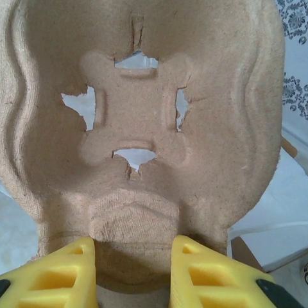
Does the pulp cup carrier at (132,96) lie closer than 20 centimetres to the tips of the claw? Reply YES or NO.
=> YES
